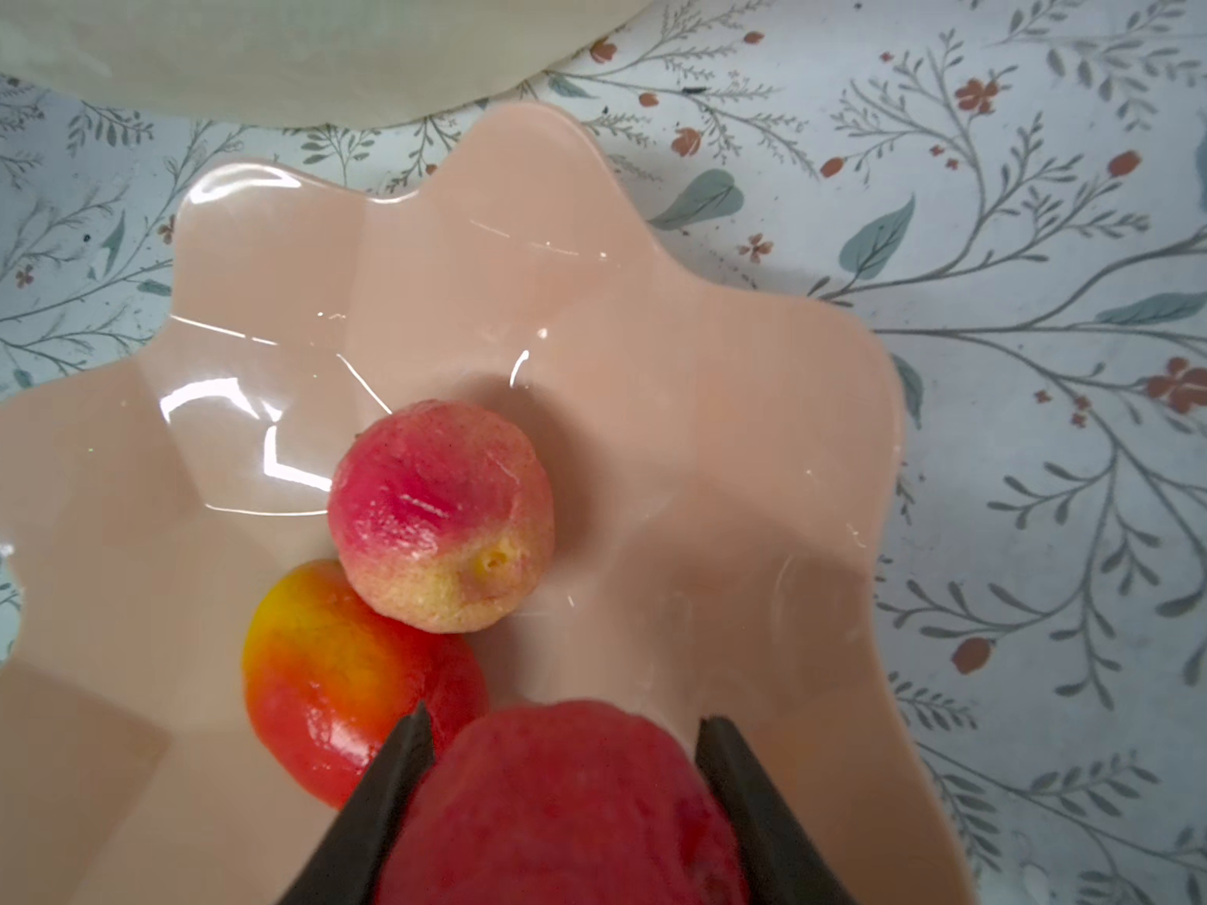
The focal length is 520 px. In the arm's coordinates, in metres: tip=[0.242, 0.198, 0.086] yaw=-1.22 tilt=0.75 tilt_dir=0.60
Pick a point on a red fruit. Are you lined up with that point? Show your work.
Red fruit: at (554, 803)
Spot straight below the gripper: (570, 751)
Gap right in the image ~ 0.006 m, after correcting for the viewing angle (in raw pixels, the point is left of the landing spot)
Gap up in the image ~ 0.002 m
Image right, in the arm's axes = (cos(yaw), sin(yaw)) = (cos(-1.22), sin(-1.22)) = (0.344, -0.939)
Image up, in the arm's axes = (-sin(yaw), cos(yaw)) = (0.939, 0.344)
Move = gap right * image right + gap up * image up = 0.006 * (0.344, -0.939) + 0.002 * (0.939, 0.344) = (0.004, -0.005) m
Target = tip + move = (0.242, 0.198) + (0.004, -0.005) = (0.246, 0.193) m
Distance to move = sqrt(0.004**2 + (-0.005)**2) = 0.006 m
Lined up (within 0.02 m)? 0.006 < 0.02, so yes
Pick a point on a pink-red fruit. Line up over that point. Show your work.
Pink-red fruit: at (441, 515)
Spot straight below the gripper: (570, 751)
Gap right in the image ~ -0.034 m
Gap up in the image ~ 0.043 m
Image right, in the arm's axes = (cos(yaw), sin(yaw)) = (cos(-1.22), sin(-1.22)) = (0.344, -0.939)
Image up, in the arm's axes = (-sin(yaw), cos(yaw)) = (0.939, 0.344)
Move = gap right * image right + gap up * image up = -0.034 * (0.344, -0.939) + 0.043 * (0.939, 0.344) = (0.029, 0.047) m
Target = tip + move = (0.242, 0.198) + (0.029, 0.047) = (0.271, 0.245) m
Distance to move = sqrt(0.029**2 + 0.047**2) = 0.055 m
Lined up to begin with (within 0.02 m)? 0.055 >= 0.02, so no
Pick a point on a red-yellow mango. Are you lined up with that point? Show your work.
Red-yellow mango: at (344, 676)
Spot straight below the gripper: (570, 751)
Gap right in the image ~ -0.067 m
Gap up in the image ~ 0.007 m
Image right, in the arm's axes = (cos(yaw), sin(yaw)) = (cos(-1.22), sin(-1.22)) = (0.344, -0.939)
Image up, in the arm's axes = (-sin(yaw), cos(yaw)) = (0.939, 0.344)
Move = gap right * image right + gap up * image up = -0.067 * (0.344, -0.939) + 0.007 * (0.939, 0.344) = (-0.016, 0.065) m
Target = tip + move = (0.242, 0.198) + (-0.016, 0.065) = (0.226, 0.263) m
Distance to move = sqrt((-0.016)**2 + 0.065**2) = 0.067 m
Lined up (within 0.02 m)? 0.067 >= 0.02, so no
